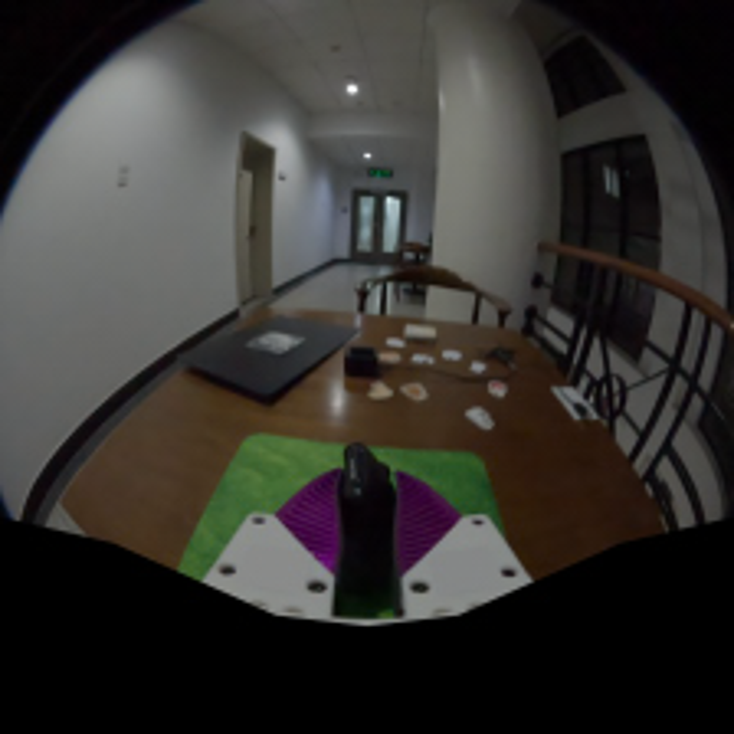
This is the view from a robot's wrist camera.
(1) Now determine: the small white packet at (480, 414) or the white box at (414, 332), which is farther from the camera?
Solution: white box
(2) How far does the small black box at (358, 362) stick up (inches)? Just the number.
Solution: 1.2
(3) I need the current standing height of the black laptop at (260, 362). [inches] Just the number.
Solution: 0.6
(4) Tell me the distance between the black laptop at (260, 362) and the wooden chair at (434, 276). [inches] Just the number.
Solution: 41.4
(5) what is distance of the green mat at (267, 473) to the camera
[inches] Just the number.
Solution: 9.8
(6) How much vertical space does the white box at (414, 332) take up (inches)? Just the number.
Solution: 0.7
